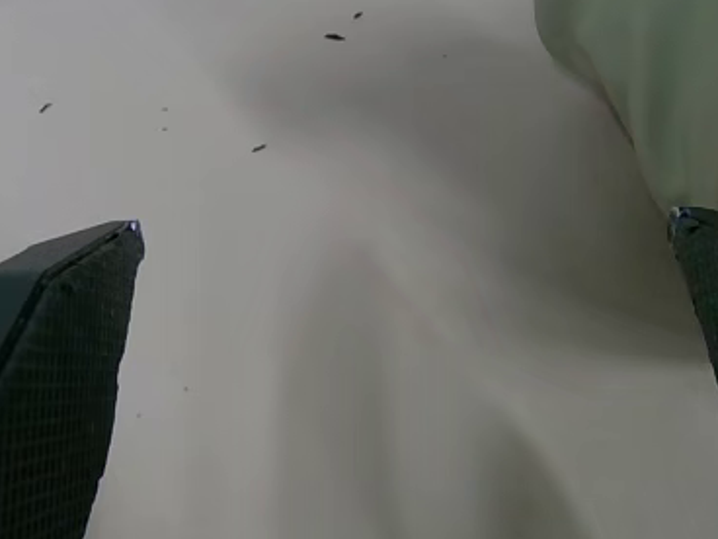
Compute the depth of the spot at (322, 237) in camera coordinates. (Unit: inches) Around 7 inches
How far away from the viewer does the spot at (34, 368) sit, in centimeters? Around 7 centimeters
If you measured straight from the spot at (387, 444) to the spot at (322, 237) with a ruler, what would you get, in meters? Around 0.05 meters
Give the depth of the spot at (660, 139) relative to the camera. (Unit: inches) Around 5 inches
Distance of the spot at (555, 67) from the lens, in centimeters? Around 20 centimeters
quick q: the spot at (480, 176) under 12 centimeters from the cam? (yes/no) No
